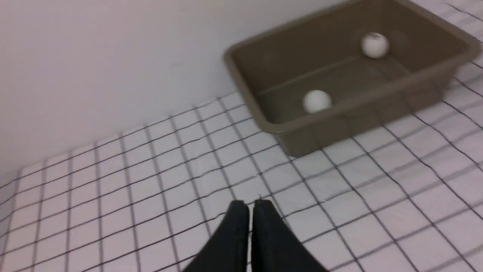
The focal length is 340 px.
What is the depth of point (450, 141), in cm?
44.8
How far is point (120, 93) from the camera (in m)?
0.570
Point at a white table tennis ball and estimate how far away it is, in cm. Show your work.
Location: (374, 42)
Edge pixels: (375, 32), (375, 58)
Size in pixels = 58 - 32 = 26 px
Actual size ≈ 4.3 cm
Depth = focal length × actual size / size in pixels = 340 × 4.3 / 26 = 56.2 cm
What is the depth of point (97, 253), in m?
0.446
